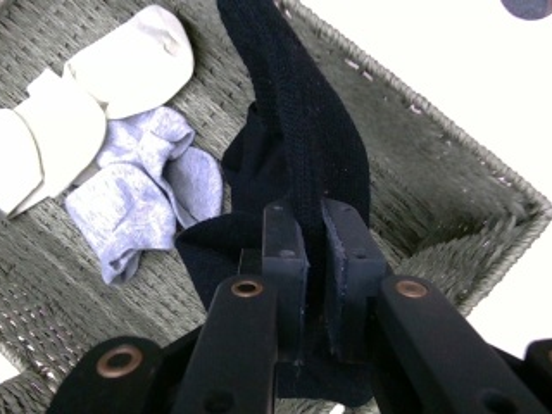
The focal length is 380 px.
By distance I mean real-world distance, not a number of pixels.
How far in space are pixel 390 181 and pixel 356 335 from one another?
0.226 m

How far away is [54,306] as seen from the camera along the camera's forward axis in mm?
297

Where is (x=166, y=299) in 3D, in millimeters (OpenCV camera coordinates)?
(-86, 73, 294)

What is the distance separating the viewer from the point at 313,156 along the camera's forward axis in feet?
0.327

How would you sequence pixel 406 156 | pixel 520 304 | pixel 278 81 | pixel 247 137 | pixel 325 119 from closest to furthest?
pixel 278 81, pixel 325 119, pixel 406 156, pixel 247 137, pixel 520 304

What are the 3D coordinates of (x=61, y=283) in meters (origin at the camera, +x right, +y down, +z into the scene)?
(-0.173, 0.062, 0.297)

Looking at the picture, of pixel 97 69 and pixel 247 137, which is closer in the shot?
pixel 247 137

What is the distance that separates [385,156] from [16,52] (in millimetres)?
306

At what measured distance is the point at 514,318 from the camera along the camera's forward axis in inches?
11.36

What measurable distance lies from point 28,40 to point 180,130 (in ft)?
0.506

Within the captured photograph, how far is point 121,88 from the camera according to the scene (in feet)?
0.942

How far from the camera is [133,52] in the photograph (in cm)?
29.1

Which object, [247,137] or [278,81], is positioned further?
[247,137]

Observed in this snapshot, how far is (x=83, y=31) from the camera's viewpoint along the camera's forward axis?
301 mm

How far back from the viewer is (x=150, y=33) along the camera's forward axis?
0.290 m

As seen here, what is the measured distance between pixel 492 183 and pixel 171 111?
0.726 feet

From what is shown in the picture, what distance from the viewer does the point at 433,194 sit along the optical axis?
0.835ft
